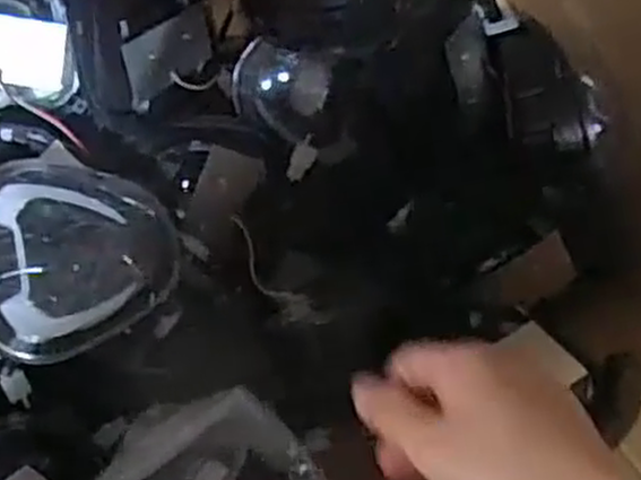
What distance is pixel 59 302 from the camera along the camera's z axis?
0.573m

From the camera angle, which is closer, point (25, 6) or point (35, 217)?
point (35, 217)

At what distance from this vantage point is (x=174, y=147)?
709mm

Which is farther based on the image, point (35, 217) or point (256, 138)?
point (256, 138)

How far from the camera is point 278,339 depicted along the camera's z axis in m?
0.690

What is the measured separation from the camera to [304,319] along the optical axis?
27.49 inches

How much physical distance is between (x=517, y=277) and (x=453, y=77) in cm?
16.7

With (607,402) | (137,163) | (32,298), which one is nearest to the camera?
(32,298)

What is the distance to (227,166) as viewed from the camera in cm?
72.9

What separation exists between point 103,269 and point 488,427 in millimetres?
320

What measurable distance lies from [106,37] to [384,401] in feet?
1.276

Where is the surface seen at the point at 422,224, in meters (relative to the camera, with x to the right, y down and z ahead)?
(0.078, -0.013, 0.698)

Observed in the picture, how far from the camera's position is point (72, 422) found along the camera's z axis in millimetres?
581

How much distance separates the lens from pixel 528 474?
1.139 feet

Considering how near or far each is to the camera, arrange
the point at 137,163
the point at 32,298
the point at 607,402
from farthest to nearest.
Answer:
the point at 137,163, the point at 607,402, the point at 32,298

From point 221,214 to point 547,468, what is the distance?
1.406 ft

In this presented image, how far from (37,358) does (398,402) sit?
0.954ft

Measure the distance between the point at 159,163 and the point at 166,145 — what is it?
1.7 cm

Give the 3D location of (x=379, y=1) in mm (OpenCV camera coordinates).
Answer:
(45, -190, 701)

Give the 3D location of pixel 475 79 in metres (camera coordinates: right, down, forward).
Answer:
(0.124, -0.131, 0.732)

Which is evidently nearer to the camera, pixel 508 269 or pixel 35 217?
pixel 35 217

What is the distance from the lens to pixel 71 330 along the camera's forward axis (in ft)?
1.891

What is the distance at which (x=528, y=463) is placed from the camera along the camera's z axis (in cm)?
34.9
